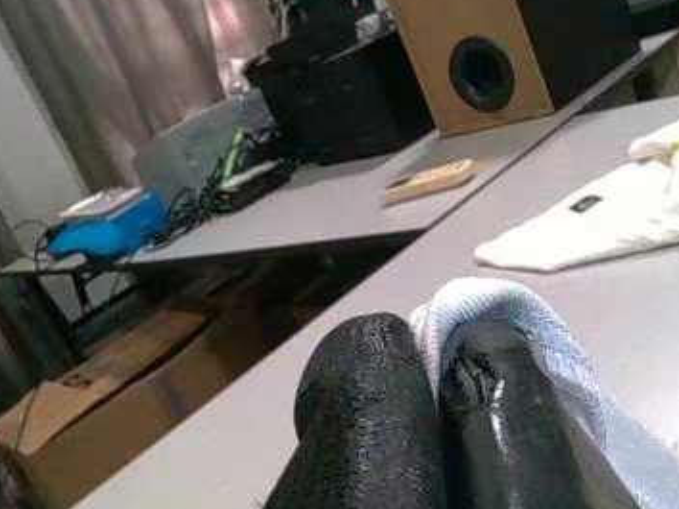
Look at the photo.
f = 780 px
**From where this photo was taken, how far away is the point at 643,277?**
Looking through the camera, the point at 643,277 is about 55.7 cm away.

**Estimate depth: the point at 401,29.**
The distance from the camera to the point at 401,29 is 120.8 cm.

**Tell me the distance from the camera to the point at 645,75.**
From where the picture was taken, the point at 645,75 is about 124.4 cm away.

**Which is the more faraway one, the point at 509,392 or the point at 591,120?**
Of the point at 509,392 and the point at 591,120, the more remote from the camera is the point at 591,120.

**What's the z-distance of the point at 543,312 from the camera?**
The point at 543,312 has a depth from the camera of 9.5 cm.

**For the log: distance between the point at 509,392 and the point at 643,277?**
The point at 643,277 lies at a distance from the point at 509,392 of about 52.5 cm.

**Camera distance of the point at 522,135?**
Relative to the camera, the point at 522,135 sits at a depth of 103.5 cm.

